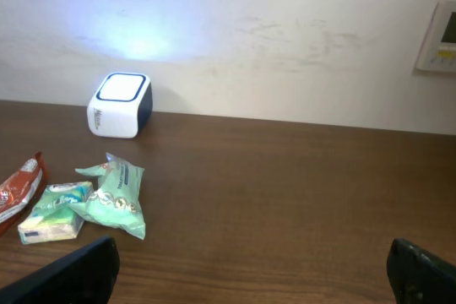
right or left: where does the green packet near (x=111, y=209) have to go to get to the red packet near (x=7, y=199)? Left.
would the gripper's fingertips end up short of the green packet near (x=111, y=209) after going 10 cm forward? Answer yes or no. Yes.
